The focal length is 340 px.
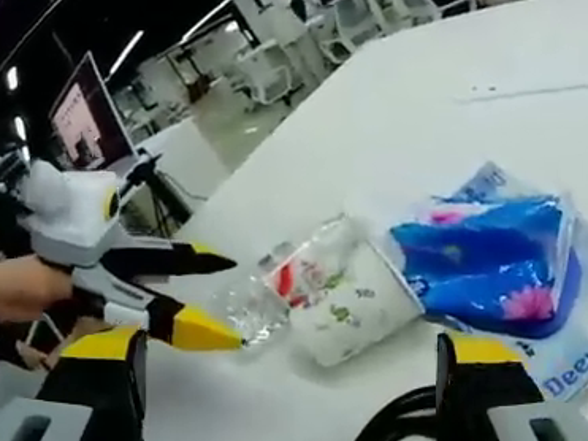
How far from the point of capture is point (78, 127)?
63.8 centimetres

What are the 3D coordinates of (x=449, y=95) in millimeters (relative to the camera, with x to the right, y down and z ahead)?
(250, -193, 466)

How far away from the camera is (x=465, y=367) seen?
0.256ft

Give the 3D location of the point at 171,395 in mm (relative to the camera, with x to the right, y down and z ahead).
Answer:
(-126, 188, 302)

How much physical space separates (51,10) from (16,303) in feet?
1.946

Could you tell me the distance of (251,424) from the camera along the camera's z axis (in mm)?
237

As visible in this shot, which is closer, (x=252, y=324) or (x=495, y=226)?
(x=495, y=226)

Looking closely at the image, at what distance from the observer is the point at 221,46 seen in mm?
4619

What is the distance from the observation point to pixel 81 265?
0.214 meters

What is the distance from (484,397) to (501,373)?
1.2cm

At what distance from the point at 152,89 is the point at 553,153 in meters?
5.375

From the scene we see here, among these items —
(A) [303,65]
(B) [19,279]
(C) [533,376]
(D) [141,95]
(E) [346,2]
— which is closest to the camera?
(C) [533,376]

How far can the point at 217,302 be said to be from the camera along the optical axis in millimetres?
391

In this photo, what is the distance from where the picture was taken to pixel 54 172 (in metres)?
0.202

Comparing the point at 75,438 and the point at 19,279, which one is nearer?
the point at 75,438

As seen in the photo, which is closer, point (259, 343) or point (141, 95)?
point (259, 343)

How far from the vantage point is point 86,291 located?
0.668 feet

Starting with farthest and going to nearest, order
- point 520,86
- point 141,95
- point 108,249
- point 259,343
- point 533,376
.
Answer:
point 141,95 > point 520,86 > point 259,343 > point 108,249 > point 533,376

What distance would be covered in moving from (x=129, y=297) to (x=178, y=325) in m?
0.041

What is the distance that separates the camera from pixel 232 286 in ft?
1.319

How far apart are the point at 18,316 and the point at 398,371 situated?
1.009 feet

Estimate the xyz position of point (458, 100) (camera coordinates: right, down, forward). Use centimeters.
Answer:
(25.3, -17.6, 44.1)

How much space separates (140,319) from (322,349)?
12.5 centimetres
